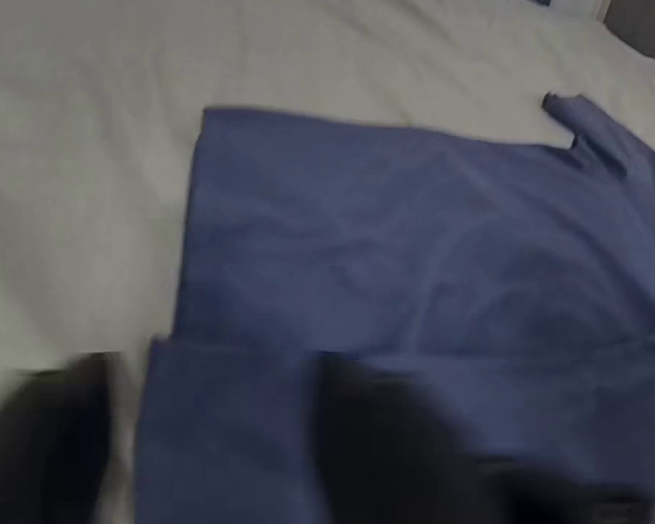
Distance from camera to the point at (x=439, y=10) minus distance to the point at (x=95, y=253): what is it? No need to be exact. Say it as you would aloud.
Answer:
Forty-two centimetres
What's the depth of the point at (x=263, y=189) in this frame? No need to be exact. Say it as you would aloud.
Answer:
Twenty-nine centimetres
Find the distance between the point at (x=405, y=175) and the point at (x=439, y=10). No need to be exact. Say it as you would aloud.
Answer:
Fifty-five centimetres
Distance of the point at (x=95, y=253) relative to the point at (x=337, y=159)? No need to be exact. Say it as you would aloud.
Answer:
Seventeen centimetres
